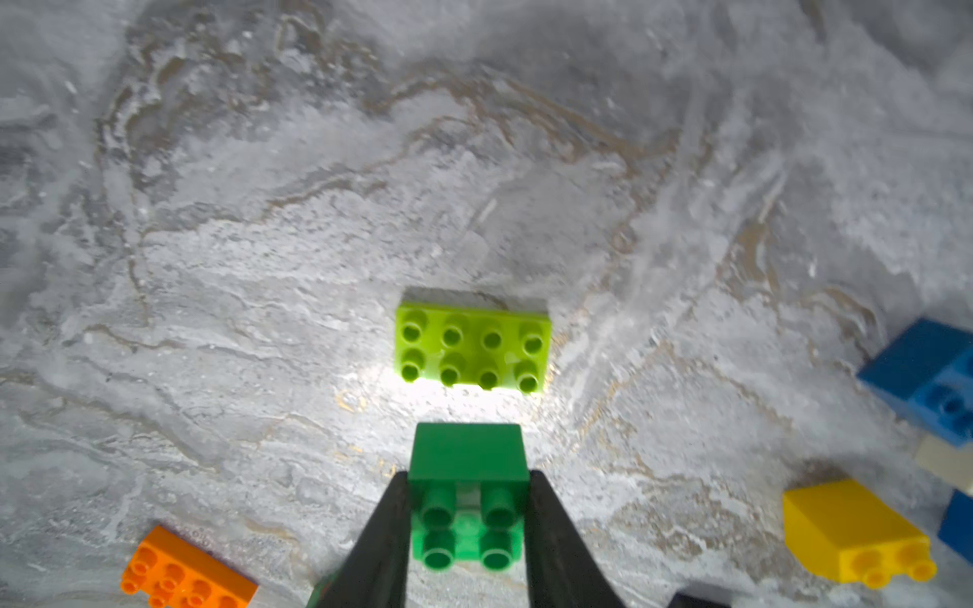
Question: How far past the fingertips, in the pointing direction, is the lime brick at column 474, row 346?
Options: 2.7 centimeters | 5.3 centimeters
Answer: 5.3 centimeters

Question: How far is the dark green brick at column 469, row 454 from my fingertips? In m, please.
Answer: 0.013 meters

